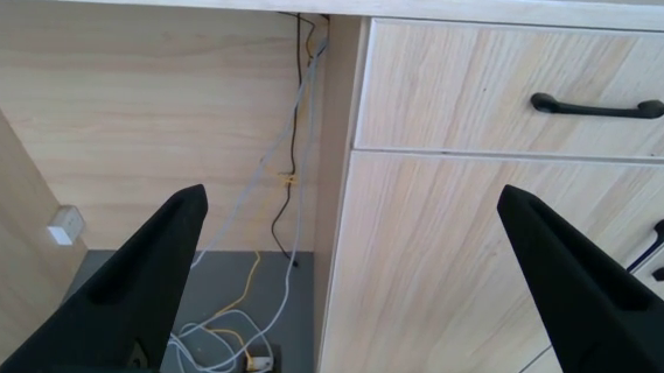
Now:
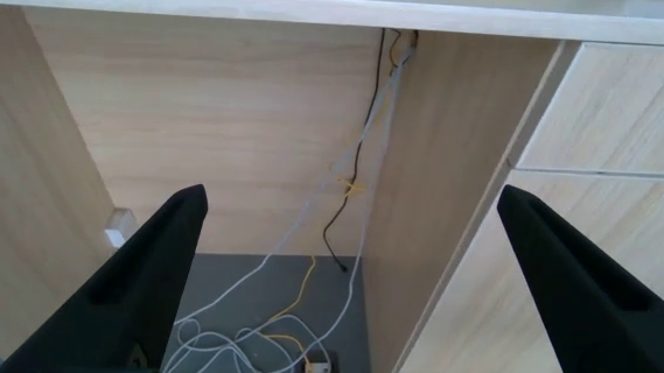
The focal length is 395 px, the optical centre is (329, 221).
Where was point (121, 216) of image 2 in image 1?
[66, 213]
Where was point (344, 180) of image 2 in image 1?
[284, 173]
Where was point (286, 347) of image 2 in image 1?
[229, 342]
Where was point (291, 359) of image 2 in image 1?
[233, 353]
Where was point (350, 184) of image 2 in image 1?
[291, 177]
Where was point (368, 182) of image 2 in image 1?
[308, 176]
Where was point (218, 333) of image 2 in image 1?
hidden
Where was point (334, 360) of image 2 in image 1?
[277, 354]
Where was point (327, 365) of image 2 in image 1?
[269, 359]
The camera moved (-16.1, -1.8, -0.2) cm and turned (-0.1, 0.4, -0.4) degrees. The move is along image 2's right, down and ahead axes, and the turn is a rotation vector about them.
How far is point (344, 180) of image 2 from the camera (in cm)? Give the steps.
Match in image 1: (284, 173)
Lens distortion: small
With the camera's turn undone = (284, 173) rotated by (0.1, -0.4, 0.4) degrees = (282, 172)
Parallax in x = 282 - 344 = -62 px
Pixels from centre = 282 - 329 = -47 px
Depth = (focal length * move right - pixels from centre * move ahead) / parallax = (395 * (-16.1) - (-47) * (-0.2)) / (-62) = (-6359.5 - 9.4) / (-62) = -6368.9 / (-62) = 102.7 cm
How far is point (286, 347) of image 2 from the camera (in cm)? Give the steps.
Match in image 1: (229, 342)
Lens distortion: small
With the camera's turn undone = (229, 342) rotated by (0.1, -0.4, 0.4) degrees = (225, 341)
Parallax in x = 225 - 286 = -61 px
Pixels from centre = 225 - 329 = -104 px
Depth = (focal length * move right - pixels from centre * move ahead) / parallax = (395 * (-16.1) - (-104) * (-0.2)) / (-61) = (-6359.5 - 20.8) / (-61) = -6380.3 / (-61) = 104.6 cm
